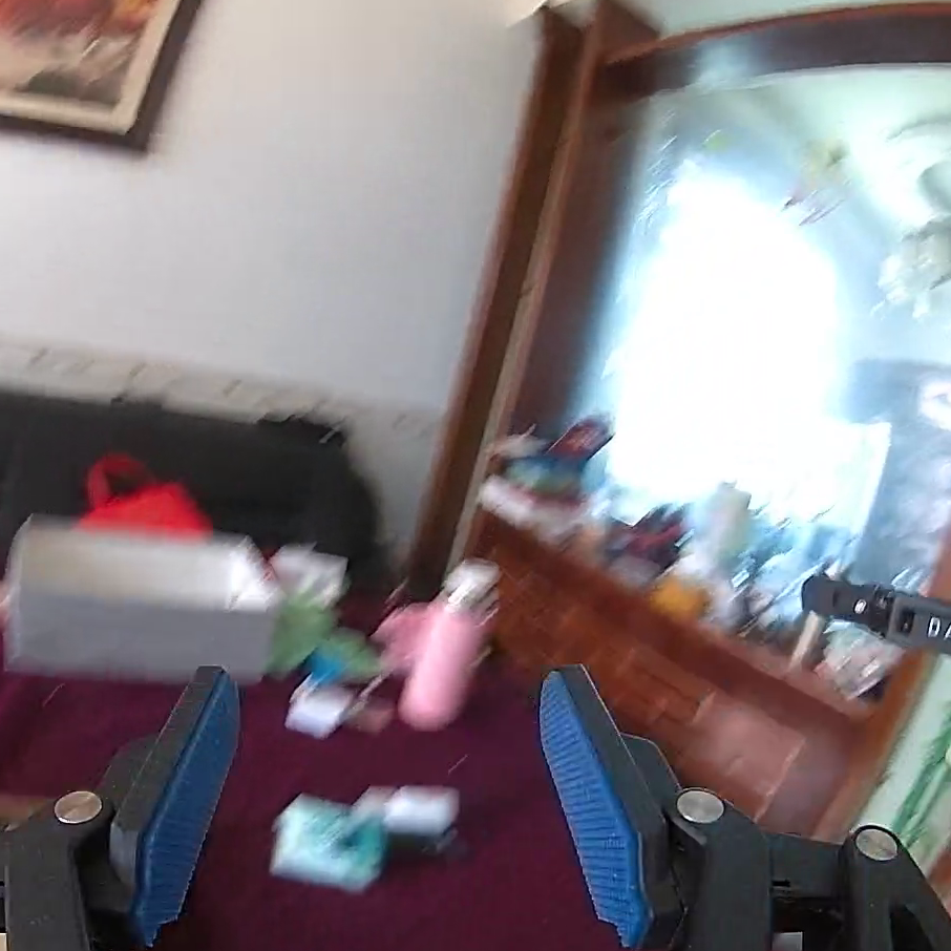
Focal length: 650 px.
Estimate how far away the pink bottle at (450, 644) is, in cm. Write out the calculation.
Real span ≈ 7.5 cm
Edge pixels: (415, 633), (480, 654)
Span in the image = √((480 − 415)² + (654 − 633)²) = 68 px
Depth = focal length × real span ÷ span in the image = 650 × 7.5 ÷ 68 = 71.7 cm
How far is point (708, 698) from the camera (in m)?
1.033
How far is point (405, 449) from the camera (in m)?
2.108
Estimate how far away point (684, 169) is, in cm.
138.3
